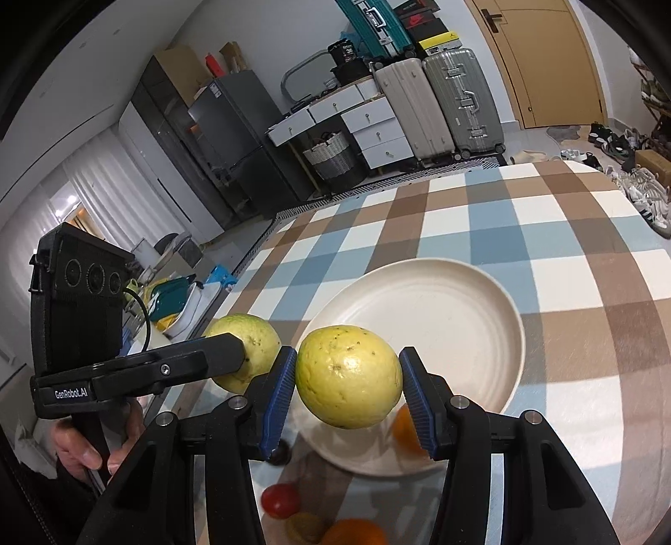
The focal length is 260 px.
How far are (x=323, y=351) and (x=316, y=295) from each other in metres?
0.240

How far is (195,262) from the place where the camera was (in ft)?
5.532

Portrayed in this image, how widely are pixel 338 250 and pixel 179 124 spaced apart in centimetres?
290.0

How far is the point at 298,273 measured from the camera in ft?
1.346

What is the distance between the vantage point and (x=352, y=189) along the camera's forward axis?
1.983 m

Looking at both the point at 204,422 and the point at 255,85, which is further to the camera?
the point at 255,85

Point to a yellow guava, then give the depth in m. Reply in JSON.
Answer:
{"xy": [349, 376], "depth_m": 0.094}

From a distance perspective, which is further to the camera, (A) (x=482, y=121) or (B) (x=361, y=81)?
(B) (x=361, y=81)

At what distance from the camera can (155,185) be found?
9.425 ft

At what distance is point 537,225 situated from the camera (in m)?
0.229

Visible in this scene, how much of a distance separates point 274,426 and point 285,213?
240.7 cm

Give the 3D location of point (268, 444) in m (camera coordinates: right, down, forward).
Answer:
(-0.021, 0.050, 0.063)

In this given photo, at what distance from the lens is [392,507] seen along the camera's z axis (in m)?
0.116

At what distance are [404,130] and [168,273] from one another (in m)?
1.703

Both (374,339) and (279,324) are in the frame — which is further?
(279,324)

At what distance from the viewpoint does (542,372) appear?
130mm

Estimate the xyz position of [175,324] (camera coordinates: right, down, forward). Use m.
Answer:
(-0.522, 0.159, 0.714)

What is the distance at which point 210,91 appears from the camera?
1619 millimetres
